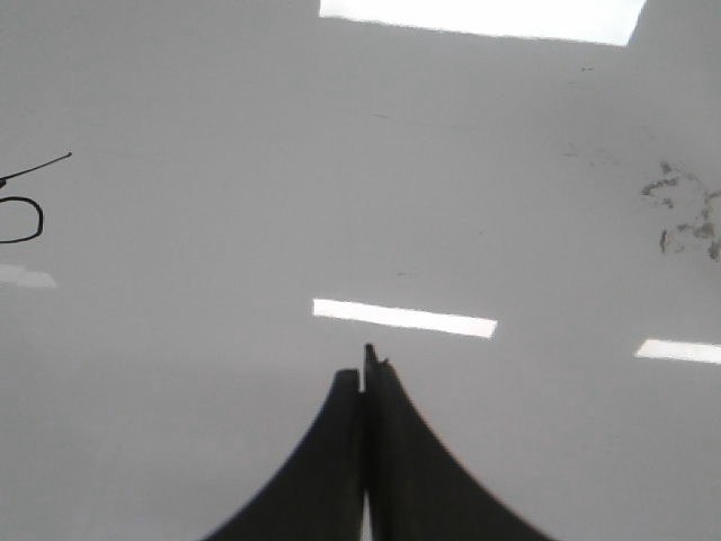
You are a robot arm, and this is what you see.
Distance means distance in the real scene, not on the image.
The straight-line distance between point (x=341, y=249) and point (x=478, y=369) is 11 centimetres.
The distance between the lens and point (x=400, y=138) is 35 centimetres.
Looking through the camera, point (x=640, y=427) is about 32 centimetres away.
